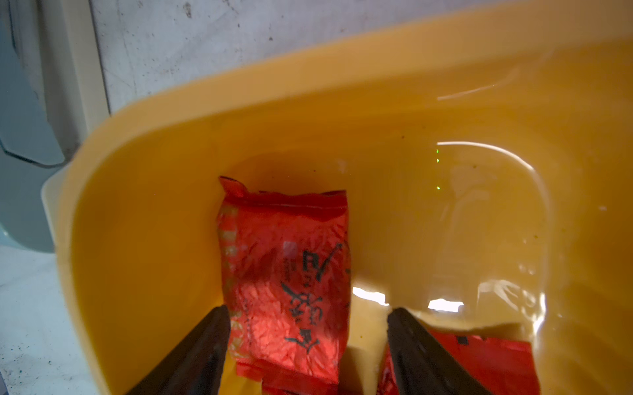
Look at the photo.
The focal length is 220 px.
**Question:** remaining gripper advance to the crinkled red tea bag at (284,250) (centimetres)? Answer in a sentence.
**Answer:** The forward offset of the crinkled red tea bag at (284,250) from the gripper's fingertips along the tool axis is 0.6 cm.

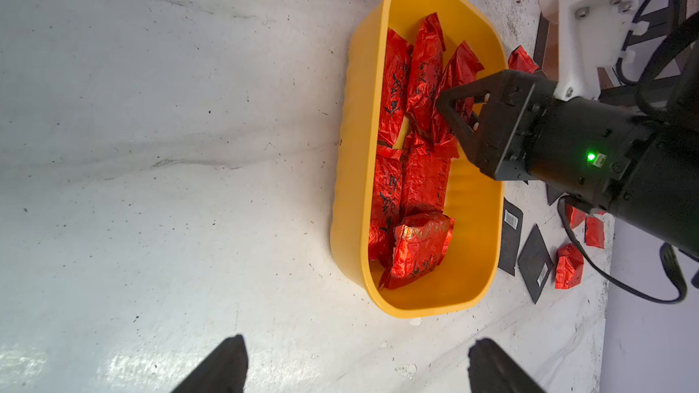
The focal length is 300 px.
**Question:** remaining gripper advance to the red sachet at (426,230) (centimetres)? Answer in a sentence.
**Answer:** The forward offset of the red sachet at (426,230) from the gripper's fingertips along the tool axis is 14.7 cm.

